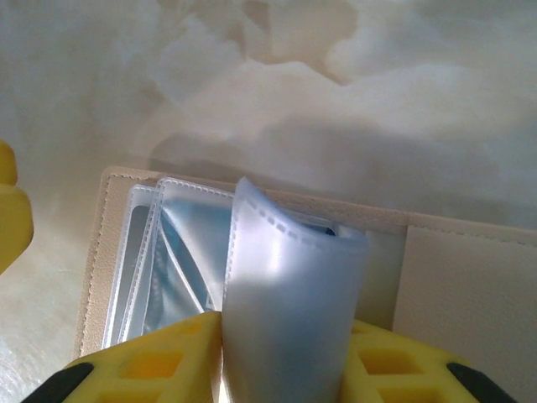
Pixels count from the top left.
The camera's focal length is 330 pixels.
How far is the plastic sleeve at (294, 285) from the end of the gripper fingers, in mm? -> 38
